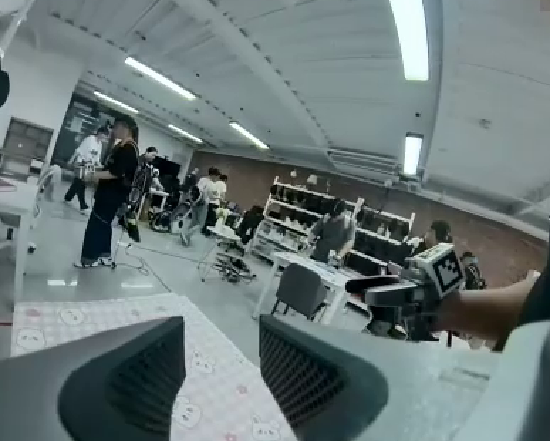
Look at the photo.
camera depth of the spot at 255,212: 434.1 cm.
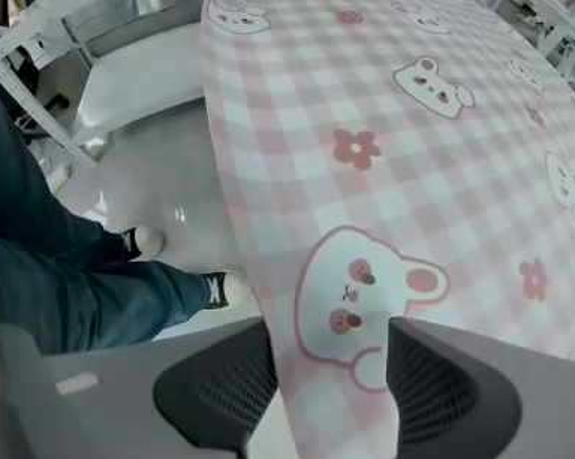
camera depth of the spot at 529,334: 9.7 cm.
